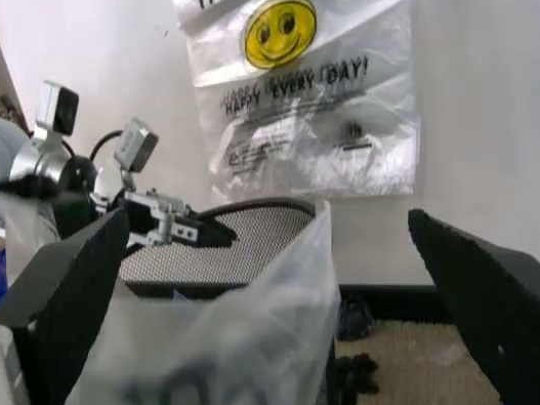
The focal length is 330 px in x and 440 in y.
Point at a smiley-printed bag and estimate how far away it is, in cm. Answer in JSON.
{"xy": [300, 49], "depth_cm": 43.7}
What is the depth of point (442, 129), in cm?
44.5
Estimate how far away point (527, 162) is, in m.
0.41
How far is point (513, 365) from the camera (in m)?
0.08
